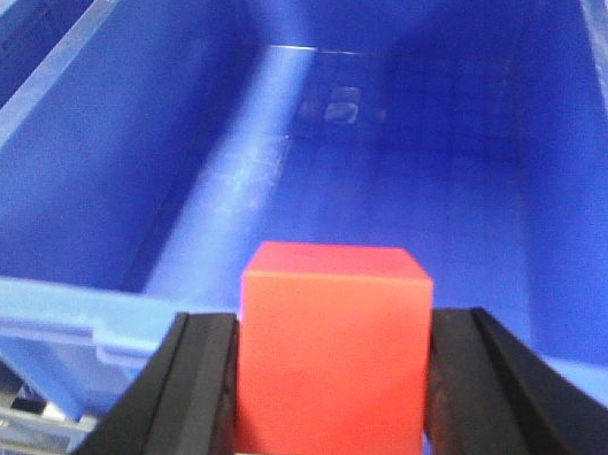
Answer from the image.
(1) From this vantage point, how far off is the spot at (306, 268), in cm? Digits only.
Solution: 10.1
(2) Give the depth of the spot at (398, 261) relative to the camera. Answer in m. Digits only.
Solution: 0.108
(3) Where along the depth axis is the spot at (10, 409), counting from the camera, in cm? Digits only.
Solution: 37.0
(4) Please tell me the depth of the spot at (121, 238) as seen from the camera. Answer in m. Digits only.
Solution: 0.429
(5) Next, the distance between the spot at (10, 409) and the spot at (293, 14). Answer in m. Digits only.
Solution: 0.444
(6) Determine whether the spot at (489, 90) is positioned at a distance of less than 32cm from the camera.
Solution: No
